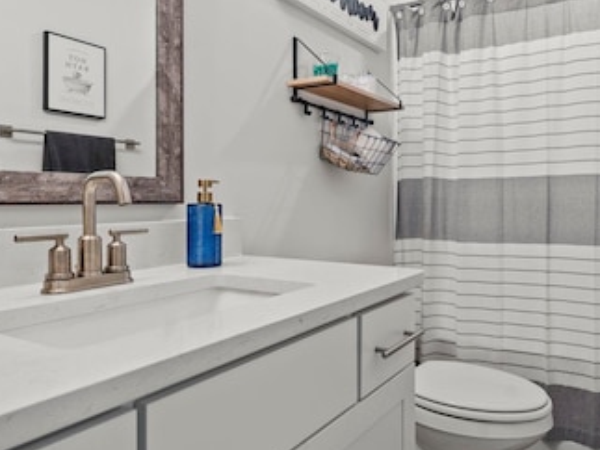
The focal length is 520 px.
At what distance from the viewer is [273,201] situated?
5.50ft

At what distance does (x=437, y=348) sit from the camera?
2.21 meters

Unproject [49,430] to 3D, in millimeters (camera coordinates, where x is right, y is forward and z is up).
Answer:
(-209, 486, -175)

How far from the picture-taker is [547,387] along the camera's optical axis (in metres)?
1.94

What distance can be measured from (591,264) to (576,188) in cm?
29

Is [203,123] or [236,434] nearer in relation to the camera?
[236,434]

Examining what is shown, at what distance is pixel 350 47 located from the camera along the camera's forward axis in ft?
6.71

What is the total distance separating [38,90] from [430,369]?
1.45m

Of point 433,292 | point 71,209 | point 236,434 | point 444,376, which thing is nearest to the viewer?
point 236,434

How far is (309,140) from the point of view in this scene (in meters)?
1.82

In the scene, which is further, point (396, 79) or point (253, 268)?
point (396, 79)

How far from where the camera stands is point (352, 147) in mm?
1867

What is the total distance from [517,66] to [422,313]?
1115 mm

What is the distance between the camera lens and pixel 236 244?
4.88 feet

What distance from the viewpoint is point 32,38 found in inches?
43.2

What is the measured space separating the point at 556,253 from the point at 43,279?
1.69 metres

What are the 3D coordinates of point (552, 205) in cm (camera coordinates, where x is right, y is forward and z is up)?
(99, 191, 8)

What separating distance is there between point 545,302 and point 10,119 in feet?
5.89

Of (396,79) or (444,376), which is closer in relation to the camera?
(444,376)

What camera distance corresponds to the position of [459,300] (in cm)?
214

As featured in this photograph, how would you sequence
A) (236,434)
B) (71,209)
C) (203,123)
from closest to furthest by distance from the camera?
(236,434), (71,209), (203,123)

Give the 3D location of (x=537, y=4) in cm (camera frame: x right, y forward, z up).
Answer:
(95, 195, 87)

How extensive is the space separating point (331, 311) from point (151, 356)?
13.5 inches
